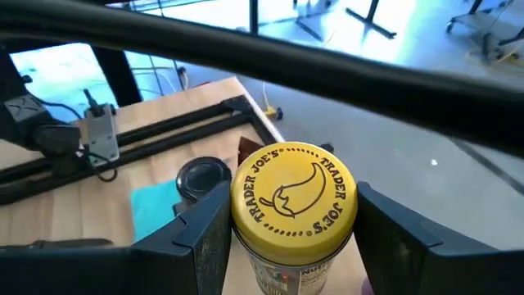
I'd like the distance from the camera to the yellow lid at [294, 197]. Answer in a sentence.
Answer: From where the picture was taken, the yellow lid at [294, 197] is about 0.094 m away.
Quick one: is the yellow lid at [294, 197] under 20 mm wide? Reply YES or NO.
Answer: NO
